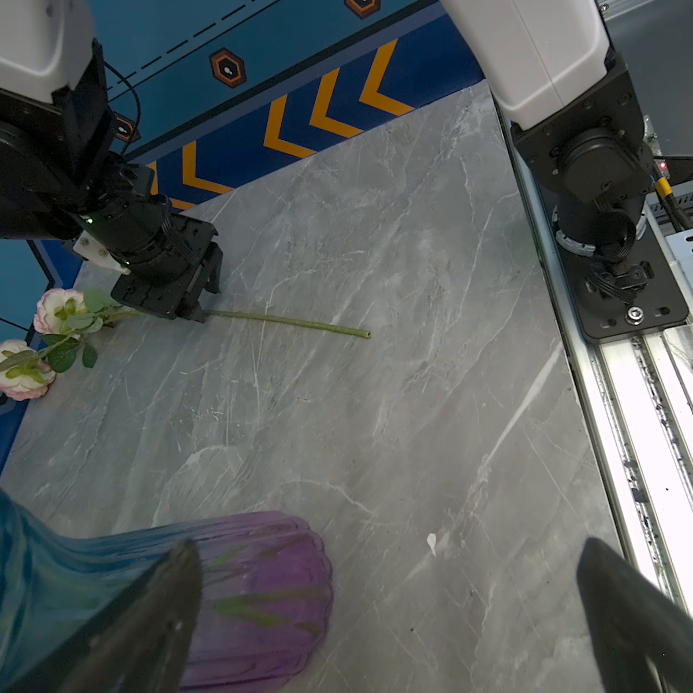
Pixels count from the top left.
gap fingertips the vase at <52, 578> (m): 0.133
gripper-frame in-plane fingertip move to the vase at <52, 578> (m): left by 0.121 and down by 0.048
